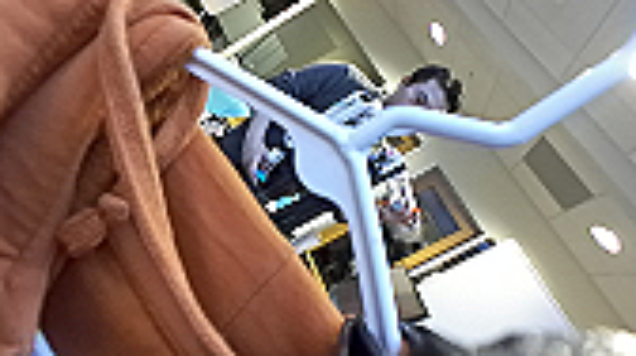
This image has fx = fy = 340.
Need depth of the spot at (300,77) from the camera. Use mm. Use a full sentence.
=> Measured from the camera, the spot at (300,77) is 1091 mm away.
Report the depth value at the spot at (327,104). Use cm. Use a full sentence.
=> From the lens, the spot at (327,104) is about 107.7 cm away.
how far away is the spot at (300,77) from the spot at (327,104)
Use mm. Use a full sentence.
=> The distance from the spot at (327,104) to the spot at (300,77) is 123 mm.
